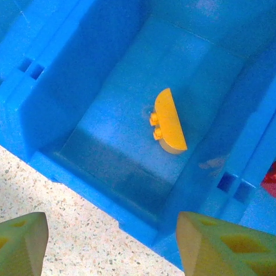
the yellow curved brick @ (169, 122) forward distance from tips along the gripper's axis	5.2 inches.
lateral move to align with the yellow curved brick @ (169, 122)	Right by 2.2 inches.
